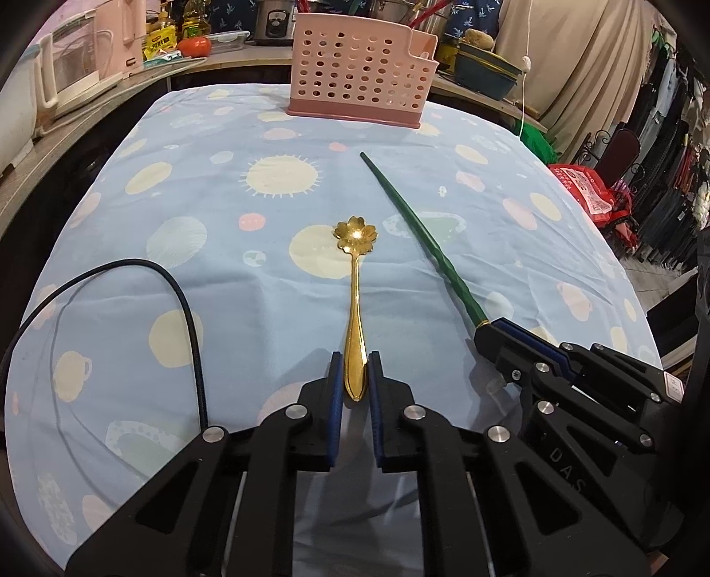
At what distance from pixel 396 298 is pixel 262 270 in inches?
3.17

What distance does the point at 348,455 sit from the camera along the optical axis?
10.6 cm

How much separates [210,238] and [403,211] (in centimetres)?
14.4

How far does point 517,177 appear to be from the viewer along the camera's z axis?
0.31 metres

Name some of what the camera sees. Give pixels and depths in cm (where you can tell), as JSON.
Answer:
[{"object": "black cable", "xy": [186, 310]}, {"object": "gold spoon", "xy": [355, 289], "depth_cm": 15.7}]

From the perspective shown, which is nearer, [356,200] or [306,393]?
[306,393]

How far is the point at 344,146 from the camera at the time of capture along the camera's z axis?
0.26 metres

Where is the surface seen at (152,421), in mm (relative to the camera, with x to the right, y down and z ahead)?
(-98, 65, 94)

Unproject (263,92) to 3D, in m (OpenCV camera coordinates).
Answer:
(-0.153, -0.326, 0.349)

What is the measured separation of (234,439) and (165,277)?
0.386 feet

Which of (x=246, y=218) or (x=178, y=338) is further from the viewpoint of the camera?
(x=246, y=218)

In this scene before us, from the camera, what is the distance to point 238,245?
0.16 meters

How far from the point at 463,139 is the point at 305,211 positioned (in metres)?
0.30

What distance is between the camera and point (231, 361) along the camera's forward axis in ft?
0.40

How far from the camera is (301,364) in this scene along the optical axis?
127mm

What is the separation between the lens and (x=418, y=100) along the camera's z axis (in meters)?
0.30

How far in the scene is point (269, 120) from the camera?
0.908 ft

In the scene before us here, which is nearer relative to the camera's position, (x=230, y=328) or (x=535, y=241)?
(x=230, y=328)
